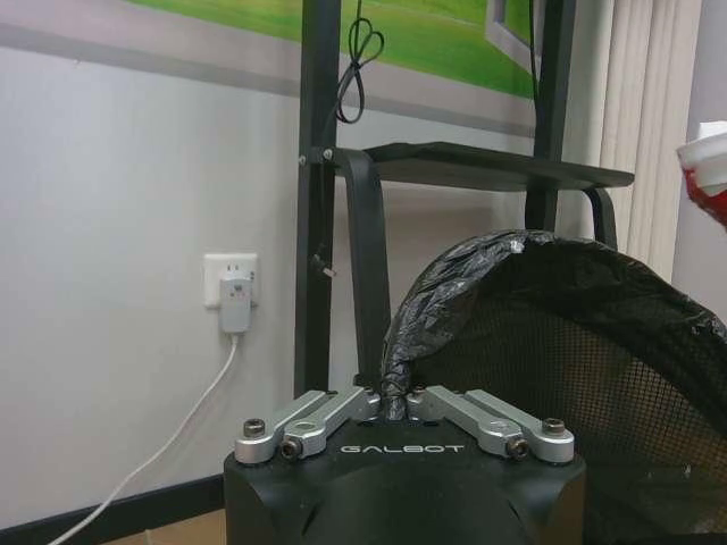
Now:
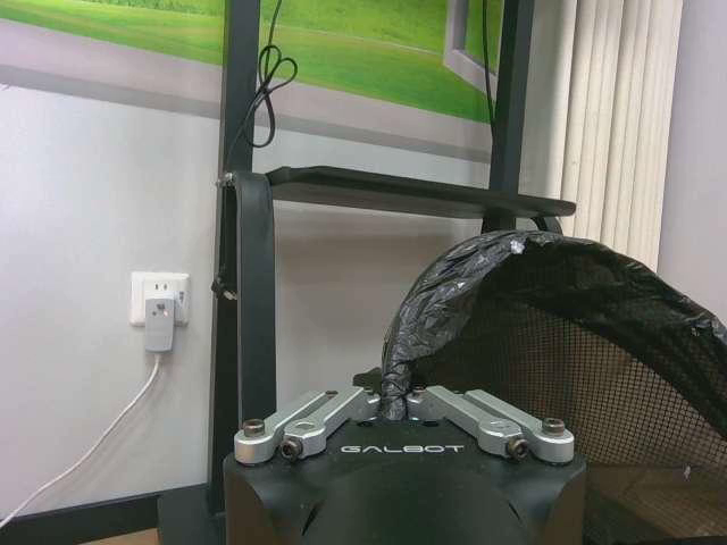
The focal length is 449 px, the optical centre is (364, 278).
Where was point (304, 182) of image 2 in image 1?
[419, 158]
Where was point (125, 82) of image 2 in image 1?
[193, 56]
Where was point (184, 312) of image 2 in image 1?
[255, 293]
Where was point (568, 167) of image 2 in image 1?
[606, 139]
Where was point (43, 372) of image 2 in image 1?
[124, 359]
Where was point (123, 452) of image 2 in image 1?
[201, 434]
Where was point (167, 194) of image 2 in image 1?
[236, 173]
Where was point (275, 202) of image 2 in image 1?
[336, 179]
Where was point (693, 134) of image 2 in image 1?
[713, 105]
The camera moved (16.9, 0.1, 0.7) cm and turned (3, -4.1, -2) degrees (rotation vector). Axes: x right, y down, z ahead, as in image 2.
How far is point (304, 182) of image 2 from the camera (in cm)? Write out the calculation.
Same point in image 1: (419, 158)
Lens distortion: small
With the camera's turn undone = (419, 158) rotated by (-3, 4.1, 2) degrees = (455, 184)
Shift in x = 455 - 304 = 151 px
Pixels from centre = 455 - 364 = 91 px
Depth = (focal length * move right - pixels from centre * move ahead) / shift = (449 * 16.9 - 91 * 0.7) / 151 = (7588.1 - 63.7) / 151 = 7524.4 / 151 = 49.8 cm
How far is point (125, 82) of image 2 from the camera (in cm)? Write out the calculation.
Same point in image 1: (193, 56)
Lens distortion: small
With the camera's turn undone = (193, 56) rotated by (-3, 4.1, 2) degrees = (239, 84)
Shift in x = 239 - 125 = 114 px
Pixels from centre = 239 - 364 = -125 px
Depth = (focal length * move right - pixels from centre * move ahead) / shift = (449 * 16.9 - (-125) * 0.7) / 114 = (7588.1 - (-87.5)) / 114 = 7675.6 / 114 = 67.3 cm
